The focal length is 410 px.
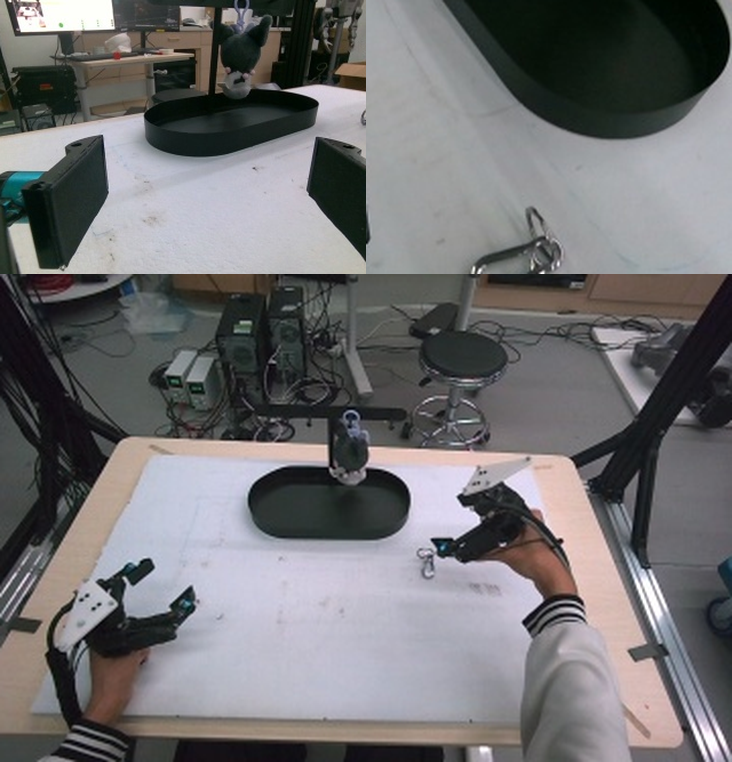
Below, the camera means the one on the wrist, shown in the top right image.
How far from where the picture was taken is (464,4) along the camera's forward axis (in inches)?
10.11

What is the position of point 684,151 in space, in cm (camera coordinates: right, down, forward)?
(8.2, 0.9, 25.8)

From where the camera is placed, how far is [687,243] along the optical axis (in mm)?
227

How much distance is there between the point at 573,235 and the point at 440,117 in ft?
0.345

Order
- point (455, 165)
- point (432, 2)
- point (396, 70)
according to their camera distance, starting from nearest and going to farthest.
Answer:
point (455, 165) → point (396, 70) → point (432, 2)

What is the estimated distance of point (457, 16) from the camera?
27.8 cm

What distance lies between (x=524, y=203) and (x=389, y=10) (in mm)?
170

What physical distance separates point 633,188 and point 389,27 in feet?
0.632

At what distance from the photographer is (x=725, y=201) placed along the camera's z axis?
24.4 centimetres

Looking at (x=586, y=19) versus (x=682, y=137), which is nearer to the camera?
(x=682, y=137)

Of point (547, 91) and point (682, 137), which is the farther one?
point (682, 137)

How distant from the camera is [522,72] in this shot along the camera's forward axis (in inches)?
9.21

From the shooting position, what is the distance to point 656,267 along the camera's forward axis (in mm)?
218

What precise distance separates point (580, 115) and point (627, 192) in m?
0.052

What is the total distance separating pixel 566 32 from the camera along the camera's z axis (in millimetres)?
292

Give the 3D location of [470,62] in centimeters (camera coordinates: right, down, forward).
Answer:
(-5.3, -4.9, 26.8)

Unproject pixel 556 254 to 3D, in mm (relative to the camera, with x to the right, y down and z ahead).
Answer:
(3, 60, 209)

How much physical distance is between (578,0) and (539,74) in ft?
0.256

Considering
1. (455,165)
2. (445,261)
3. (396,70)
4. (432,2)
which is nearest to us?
(445,261)

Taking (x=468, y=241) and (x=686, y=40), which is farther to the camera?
(x=686, y=40)

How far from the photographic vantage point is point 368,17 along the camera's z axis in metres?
0.275

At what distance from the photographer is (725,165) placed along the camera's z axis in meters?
0.257

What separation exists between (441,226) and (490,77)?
10.2 centimetres
